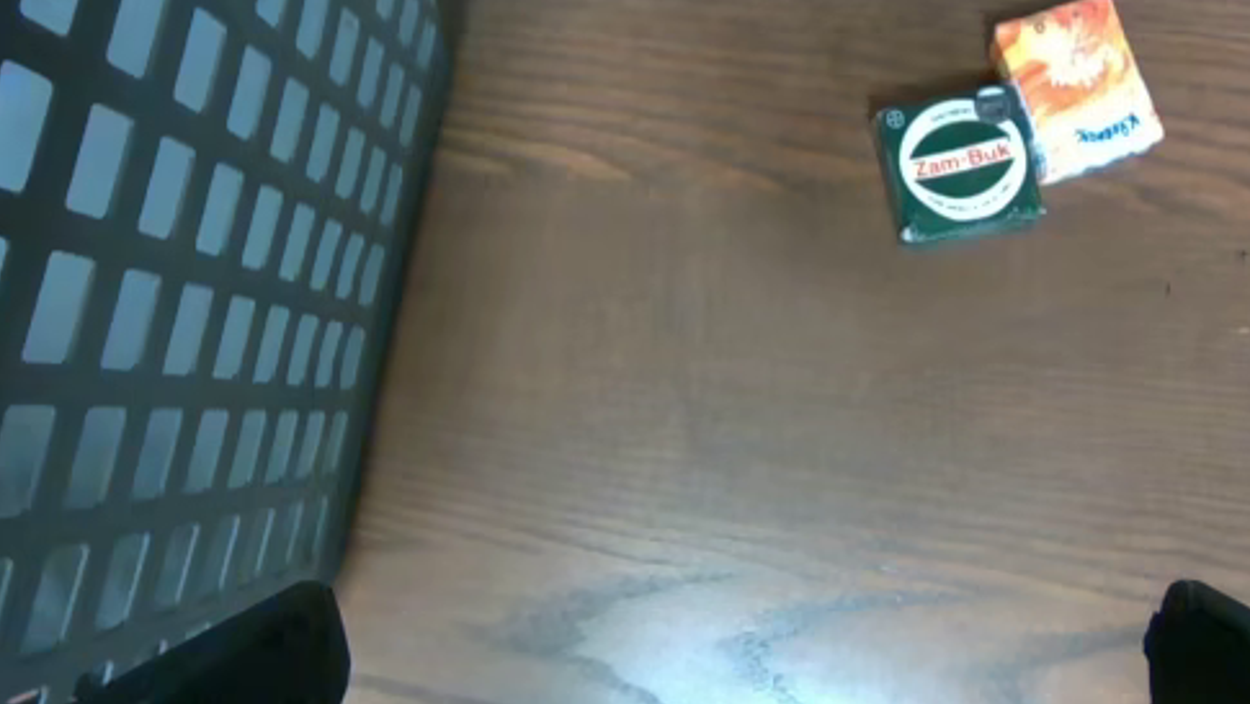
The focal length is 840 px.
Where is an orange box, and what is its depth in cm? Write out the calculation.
Location: (1073, 86)
Opposite edges: (1046, 12), (1105, 163)
Apparent size = sqrt((1105 - 1046)**2 + (163 - 12)**2) = 162 px
True size ~ 7.4 cm
Distance = focal length * true size / apparent size = 840 * 7.4 / 162 = 38.4 cm
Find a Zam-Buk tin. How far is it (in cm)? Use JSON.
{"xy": [965, 168], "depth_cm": 37.4}
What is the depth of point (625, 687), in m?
0.38
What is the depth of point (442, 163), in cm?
41.9
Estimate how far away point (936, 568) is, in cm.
37.8
